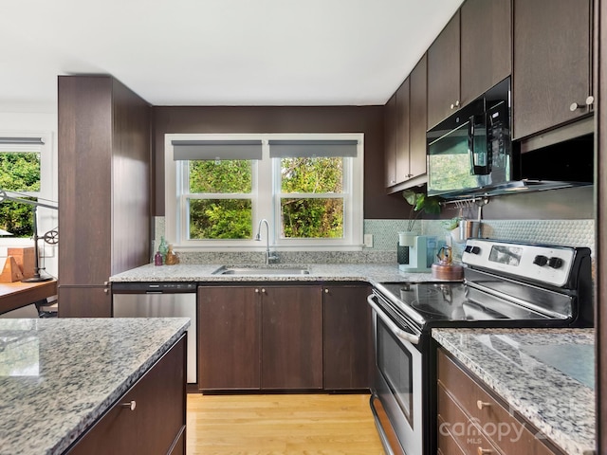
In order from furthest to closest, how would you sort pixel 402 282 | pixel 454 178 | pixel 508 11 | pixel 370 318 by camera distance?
pixel 370 318, pixel 402 282, pixel 454 178, pixel 508 11

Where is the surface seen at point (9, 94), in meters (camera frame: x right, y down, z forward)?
(-2.46, -1.12, 2.90)

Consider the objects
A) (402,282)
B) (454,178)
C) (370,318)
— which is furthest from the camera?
(370,318)

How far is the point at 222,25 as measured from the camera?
1.86 metres

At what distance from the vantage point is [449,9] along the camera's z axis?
5.61ft

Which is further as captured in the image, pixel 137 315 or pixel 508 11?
pixel 137 315

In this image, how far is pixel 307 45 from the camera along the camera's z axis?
2074 millimetres

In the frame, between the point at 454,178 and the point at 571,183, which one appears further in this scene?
the point at 454,178

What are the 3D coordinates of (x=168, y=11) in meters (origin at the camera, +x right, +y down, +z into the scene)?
(-0.68, -1.09, 1.74)

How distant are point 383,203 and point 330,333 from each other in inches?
51.4

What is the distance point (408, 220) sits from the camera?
3158mm

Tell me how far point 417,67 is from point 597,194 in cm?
199

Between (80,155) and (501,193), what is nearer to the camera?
(501,193)

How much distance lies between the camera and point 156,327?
1.28 m

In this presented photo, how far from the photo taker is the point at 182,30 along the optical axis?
75.4 inches

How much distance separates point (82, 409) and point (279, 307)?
72.3 inches

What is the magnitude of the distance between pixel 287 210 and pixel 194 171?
944mm

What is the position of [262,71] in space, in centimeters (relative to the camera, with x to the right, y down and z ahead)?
(-29, -109, 242)

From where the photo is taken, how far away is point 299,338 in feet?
8.26

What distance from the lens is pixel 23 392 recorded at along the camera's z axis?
0.78 meters

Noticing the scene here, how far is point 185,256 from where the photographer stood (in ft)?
10.3

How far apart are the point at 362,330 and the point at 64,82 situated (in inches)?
110

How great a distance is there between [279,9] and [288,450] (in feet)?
7.70
